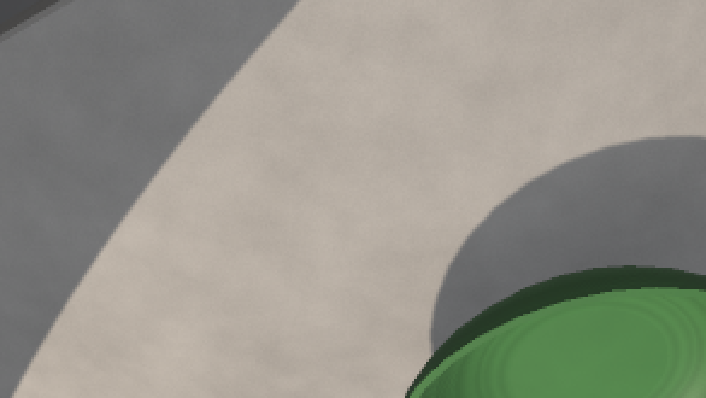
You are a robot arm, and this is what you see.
Input: how far between point 507,244 and point 268,322
(Unit: mm)
Output: 97
Input: From where this photo was taken, how far away is point 97,208? (Unit: mm)
Output: 279
Input: distance camera point 442,126
(Unit: mm)
Output: 254
